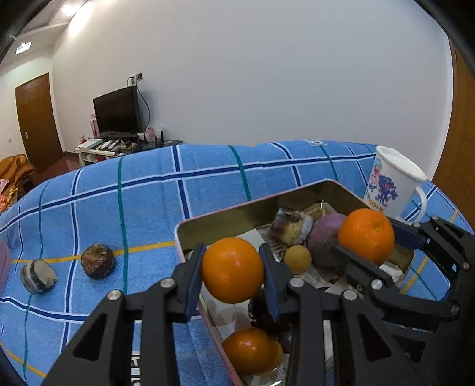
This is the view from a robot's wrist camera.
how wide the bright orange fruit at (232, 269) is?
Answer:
roughly 3 cm
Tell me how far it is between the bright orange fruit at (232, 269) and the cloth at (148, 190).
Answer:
roughly 16 cm
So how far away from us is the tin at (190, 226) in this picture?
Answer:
roughly 15 cm
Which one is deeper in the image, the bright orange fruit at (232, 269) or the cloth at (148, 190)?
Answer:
the cloth
